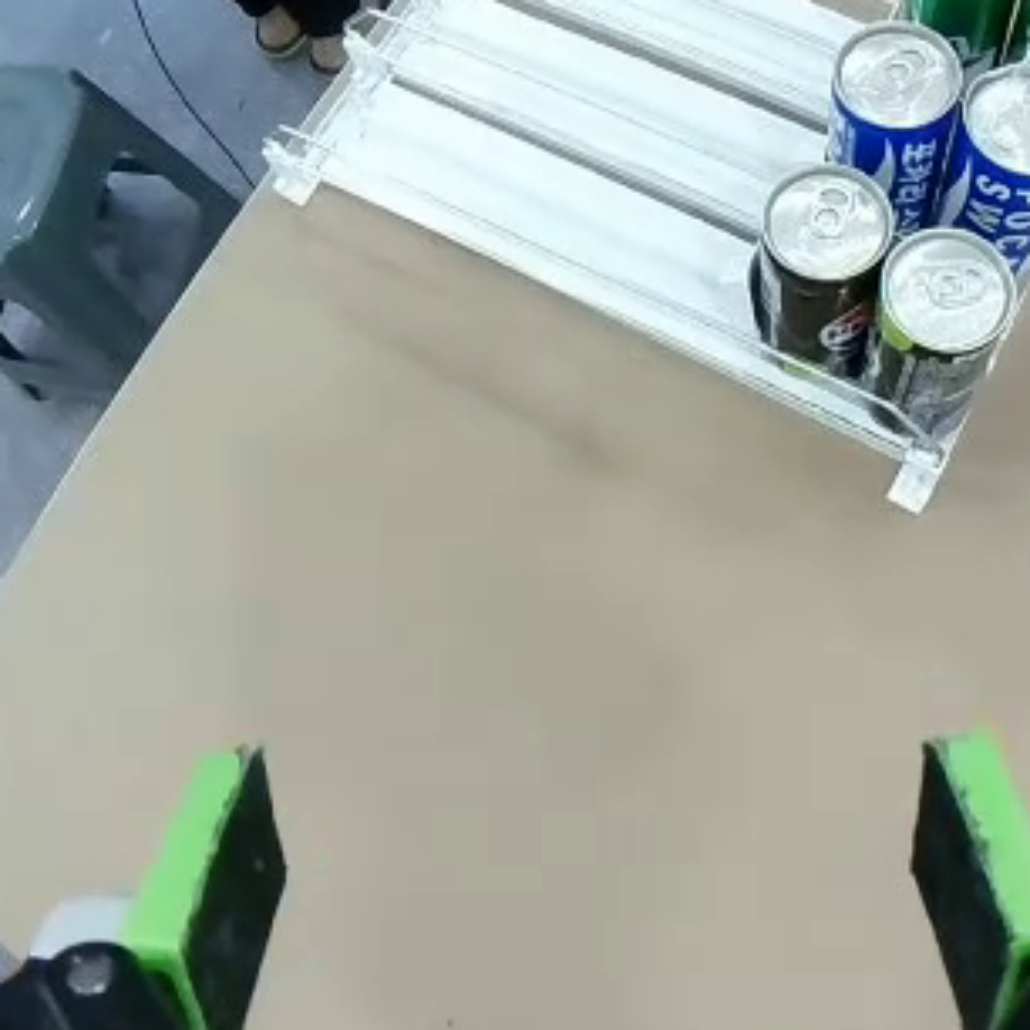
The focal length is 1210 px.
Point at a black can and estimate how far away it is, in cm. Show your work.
Position in the image: (833, 220)
Opposite edges: (759, 252), (877, 279)
Size in pixels = √((877 - 759)² + (279 - 252)²) = 121 px
True size ≈ 4.7 cm
Depth = focal length · true size / size in pixels = 1210 · 4.7 / 121 = 47.0 cm
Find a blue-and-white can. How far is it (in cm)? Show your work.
Position in the image: (900, 75)
Opposite edges: (831, 121), (955, 137)
Size in pixels = √((955 - 831)² + (137 - 121)²) = 125 px
True size ≈ 5.1 cm
Depth = focal length · true size / size in pixels = 1210 · 5.1 / 125 = 49.4 cm
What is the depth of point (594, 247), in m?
0.603
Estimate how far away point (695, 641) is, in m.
0.539
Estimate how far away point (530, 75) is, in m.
0.643
